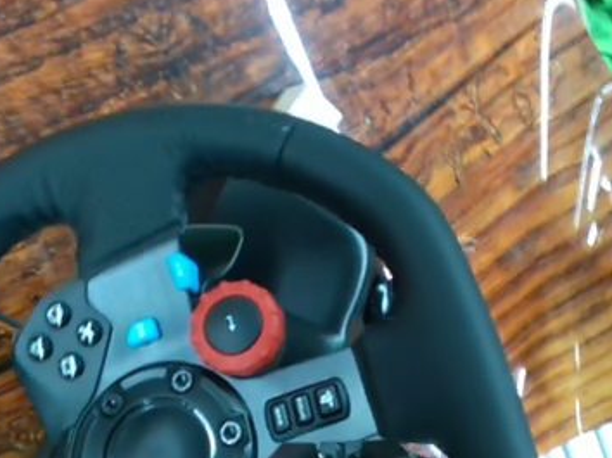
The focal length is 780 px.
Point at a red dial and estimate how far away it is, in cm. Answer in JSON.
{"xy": [239, 313], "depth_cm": 29.4}
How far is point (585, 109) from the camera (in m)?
0.623
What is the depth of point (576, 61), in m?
0.632
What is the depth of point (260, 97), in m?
0.489
